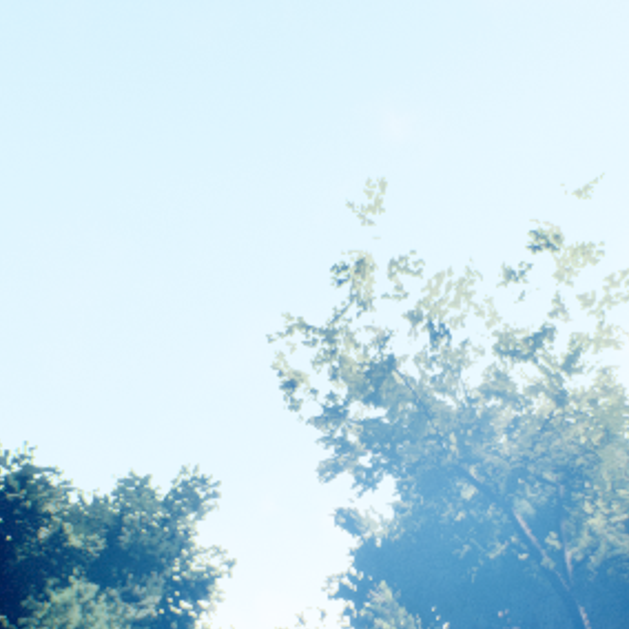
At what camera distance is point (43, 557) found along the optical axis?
49.7 m

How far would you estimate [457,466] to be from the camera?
27947 mm

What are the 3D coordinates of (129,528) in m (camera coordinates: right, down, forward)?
(-13.57, 16.41, 52.91)

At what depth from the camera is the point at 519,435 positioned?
82.6 feet

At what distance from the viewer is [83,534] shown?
4887 cm

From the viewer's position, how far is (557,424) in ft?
86.0

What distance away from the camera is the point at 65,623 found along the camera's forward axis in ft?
132

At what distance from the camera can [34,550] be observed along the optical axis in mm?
51848

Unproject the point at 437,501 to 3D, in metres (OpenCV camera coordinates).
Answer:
(5.78, 8.96, 31.74)

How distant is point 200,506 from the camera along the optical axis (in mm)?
54095

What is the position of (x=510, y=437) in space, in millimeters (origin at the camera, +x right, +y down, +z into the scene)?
(7466, 4807, 25762)

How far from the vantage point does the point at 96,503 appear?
54092mm
